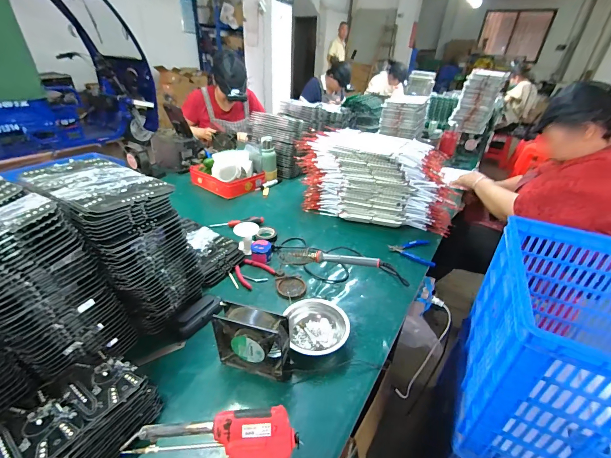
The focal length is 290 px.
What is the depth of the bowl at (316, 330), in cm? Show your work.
Endpoints: (288, 327), (350, 327)
Real size ≈ 12.0 cm
Size in the image = 350 - 288 = 62 px
Depth = focal length * real size / size in the image = 290 * 12.0 / 62 = 56.1 cm
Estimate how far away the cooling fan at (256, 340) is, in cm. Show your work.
Endpoints: (221, 302), (289, 378)
Real size ≈ 17.3 cm
Size in the image = sqrt((289 - 221)^2 + (378 - 302)^2) = 102 px
Depth = focal length * real size / size in the image = 290 * 17.3 / 102 = 49.2 cm
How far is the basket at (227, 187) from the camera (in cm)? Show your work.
Endpoints: (189, 172), (265, 181)
Real size ≈ 30.4 cm
Size in the image = sqrt((265 - 189)^2 + (181 - 172)^2) = 77 px
Depth = focal length * real size / size in the image = 290 * 30.4 / 77 = 114.5 cm
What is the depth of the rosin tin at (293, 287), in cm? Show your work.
Endpoints: (275, 287), (306, 287)
Real size ≈ 7.3 cm
Size in the image = 306 - 275 = 31 px
Depth = focal length * real size / size in the image = 290 * 7.3 / 31 = 68.3 cm
